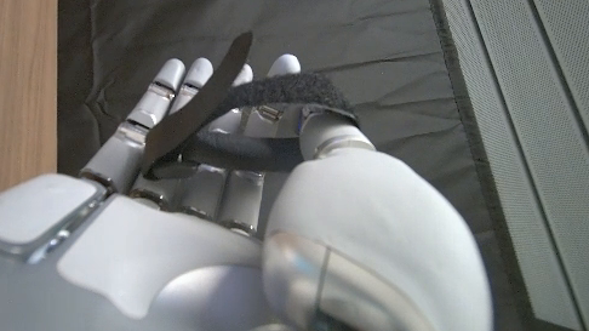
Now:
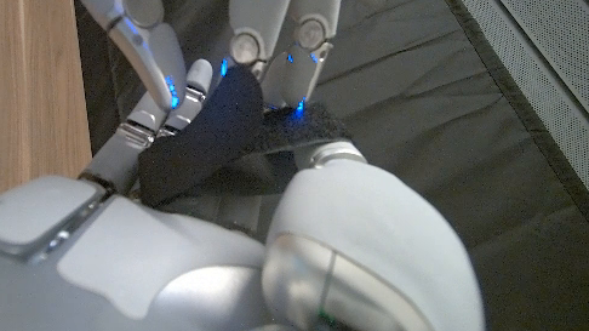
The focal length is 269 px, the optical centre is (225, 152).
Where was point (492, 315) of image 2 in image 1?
hidden
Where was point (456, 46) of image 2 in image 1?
[433, 68]
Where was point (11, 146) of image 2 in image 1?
out of view
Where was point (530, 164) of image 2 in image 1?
[467, 188]
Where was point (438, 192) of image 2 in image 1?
hidden
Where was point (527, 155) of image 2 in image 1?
[467, 181]
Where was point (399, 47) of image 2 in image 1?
[383, 56]
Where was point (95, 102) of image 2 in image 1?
[68, 39]
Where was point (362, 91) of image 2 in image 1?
[341, 91]
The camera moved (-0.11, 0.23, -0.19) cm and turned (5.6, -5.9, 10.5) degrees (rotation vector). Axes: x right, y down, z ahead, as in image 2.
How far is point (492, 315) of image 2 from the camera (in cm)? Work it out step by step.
Same point in image 1: hidden, so can't triangulate
Depth by eye ≈ 44.7 cm
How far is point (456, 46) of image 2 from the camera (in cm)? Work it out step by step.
Same point in image 1: (433, 68)
Lens distortion: small, but non-square pixels can throw off triangulation
Depth by eye ≈ 56.6 cm
